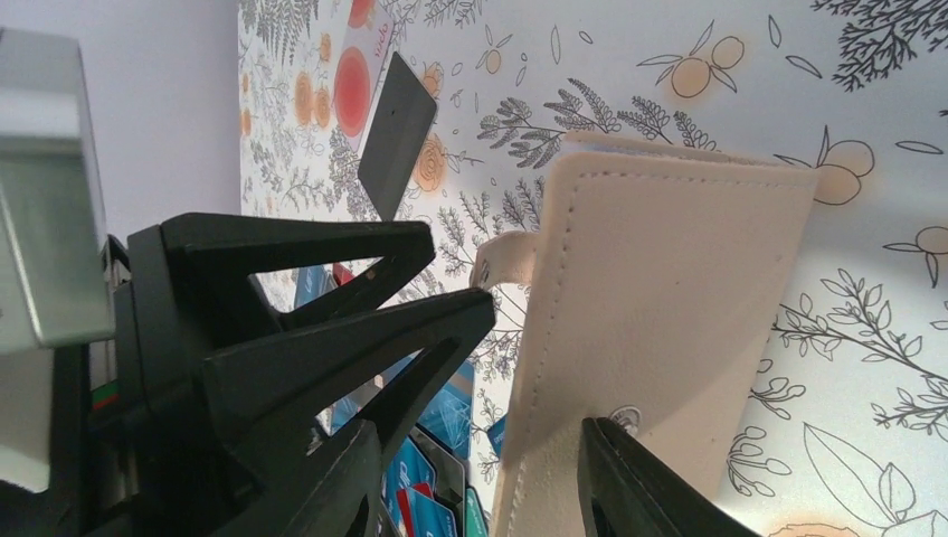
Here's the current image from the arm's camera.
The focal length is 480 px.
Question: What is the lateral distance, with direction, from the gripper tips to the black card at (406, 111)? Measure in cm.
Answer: 4.4cm to the left

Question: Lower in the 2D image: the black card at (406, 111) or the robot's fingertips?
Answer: the robot's fingertips

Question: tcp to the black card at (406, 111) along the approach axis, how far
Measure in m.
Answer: 0.194m

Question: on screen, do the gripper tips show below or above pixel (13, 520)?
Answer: above

